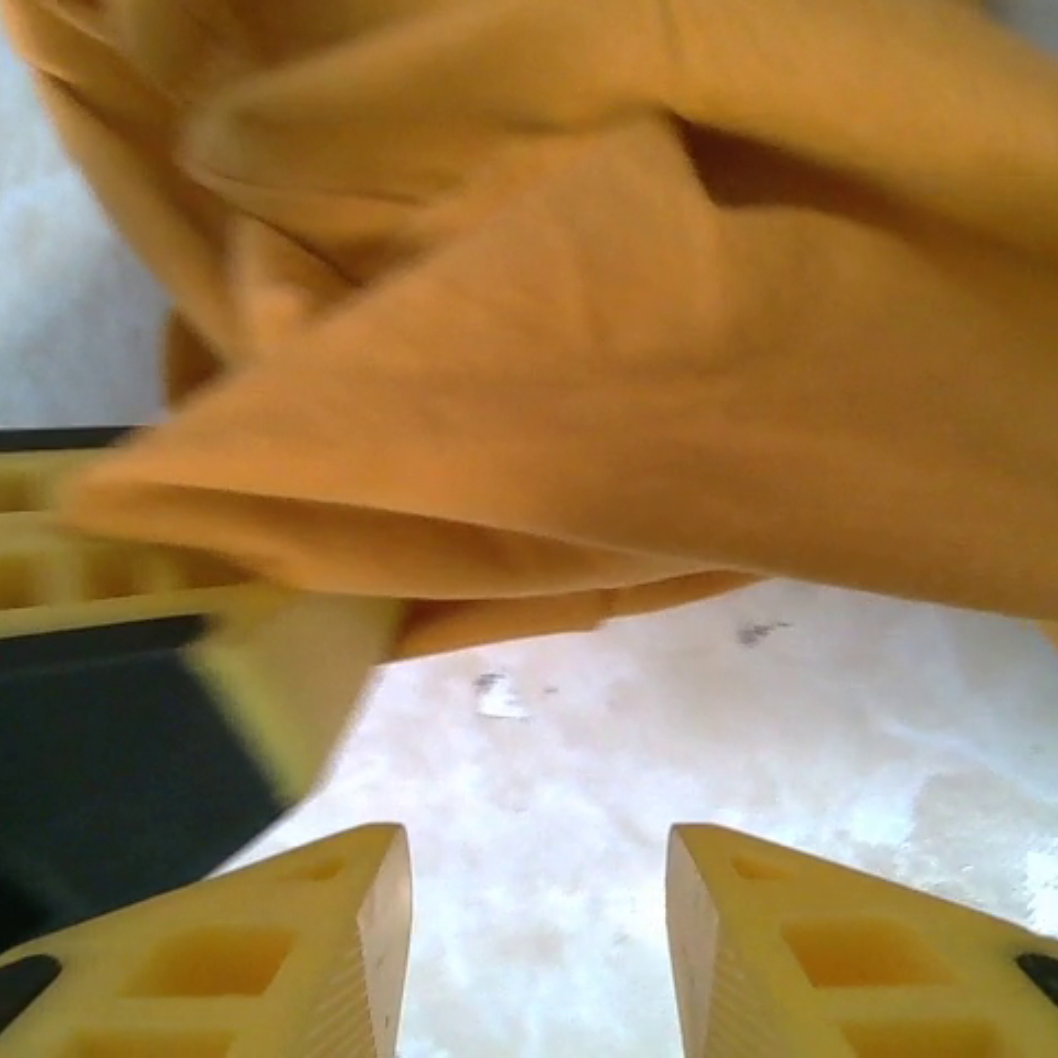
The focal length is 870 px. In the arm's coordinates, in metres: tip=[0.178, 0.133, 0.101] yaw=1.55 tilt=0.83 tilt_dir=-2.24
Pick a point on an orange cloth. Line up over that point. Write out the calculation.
Orange cloth: pixel (613, 307)
Spot straight below the gripper: (843, 734)
Gap right in the picture ≈ 0.002 m
Gap up in the picture ≈ 0.062 m
Picture right, in the arm's axes = (cos(yaw), sin(yaw)) = (cos(1.55), sin(1.55)) = (0.021, 1.000)
Picture up, in the arm's axes = (-sin(yaw), cos(yaw)) = (-1.000, 0.021)
Move = gap right × picture right + gap up × picture up = 0.002 × (0.021, 1.000) + 0.062 × (-1.000, 0.021) = (-0.062, 0.003) m
Target = tip + move = (0.178, 0.133) + (-0.062, 0.003) = (0.116, 0.136) m
Length of the move = √((-0.062)² + 0.003²) = 0.062 m
Lined up before the move (within 0.02 m)? 0.062 ≥ 0.02, so no
